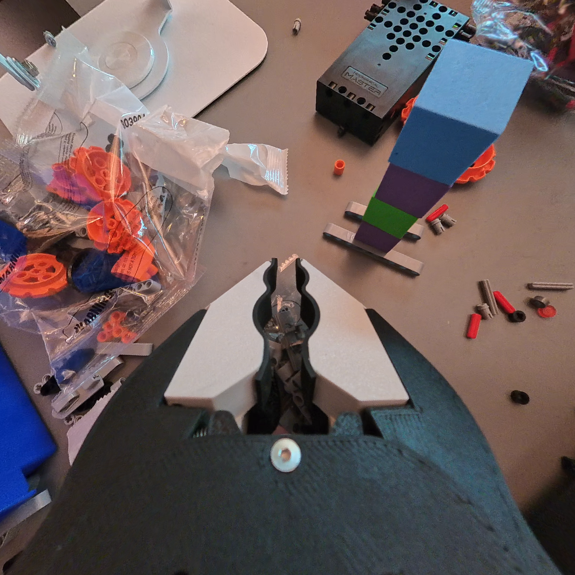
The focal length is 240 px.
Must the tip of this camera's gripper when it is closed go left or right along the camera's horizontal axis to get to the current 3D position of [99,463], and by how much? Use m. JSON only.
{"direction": "left", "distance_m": 0.040}

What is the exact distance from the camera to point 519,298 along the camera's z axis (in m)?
0.158

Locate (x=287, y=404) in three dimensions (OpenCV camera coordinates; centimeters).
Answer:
(0.0, 7.5, 15.4)

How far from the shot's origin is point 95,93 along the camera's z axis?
16.8 centimetres

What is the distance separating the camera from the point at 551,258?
0.528 feet

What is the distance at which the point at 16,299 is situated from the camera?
16.2 centimetres

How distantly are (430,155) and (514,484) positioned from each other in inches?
7.38

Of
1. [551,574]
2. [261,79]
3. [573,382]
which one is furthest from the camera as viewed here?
[261,79]

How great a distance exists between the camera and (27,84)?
19.8 cm

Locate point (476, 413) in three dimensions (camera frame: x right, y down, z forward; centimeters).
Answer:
(11.6, 7.7, 14.8)

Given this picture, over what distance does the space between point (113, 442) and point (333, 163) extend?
0.201 m

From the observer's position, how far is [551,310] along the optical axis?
15.1 centimetres

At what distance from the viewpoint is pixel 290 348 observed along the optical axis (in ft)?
0.519

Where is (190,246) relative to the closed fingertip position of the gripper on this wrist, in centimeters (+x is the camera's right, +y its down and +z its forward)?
(-6.5, -1.2, 0.9)

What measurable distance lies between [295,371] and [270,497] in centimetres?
11.3

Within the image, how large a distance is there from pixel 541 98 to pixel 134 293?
327 millimetres

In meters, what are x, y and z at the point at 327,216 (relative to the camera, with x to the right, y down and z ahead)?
(0.030, -0.053, 0.180)

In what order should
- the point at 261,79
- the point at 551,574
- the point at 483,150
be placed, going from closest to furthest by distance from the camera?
the point at 551,574
the point at 483,150
the point at 261,79

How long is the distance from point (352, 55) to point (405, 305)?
182 millimetres

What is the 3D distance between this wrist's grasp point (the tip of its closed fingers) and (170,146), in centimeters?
10.3

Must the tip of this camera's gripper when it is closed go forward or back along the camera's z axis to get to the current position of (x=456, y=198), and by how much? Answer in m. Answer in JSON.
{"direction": "forward", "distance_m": 0.023}

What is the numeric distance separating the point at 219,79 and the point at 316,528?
281 mm

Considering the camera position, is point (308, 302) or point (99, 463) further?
point (308, 302)

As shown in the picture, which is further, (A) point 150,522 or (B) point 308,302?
(B) point 308,302

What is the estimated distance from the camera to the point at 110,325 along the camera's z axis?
16.5 centimetres

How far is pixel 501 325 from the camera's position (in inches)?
6.14

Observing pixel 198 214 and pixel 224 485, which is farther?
pixel 198 214
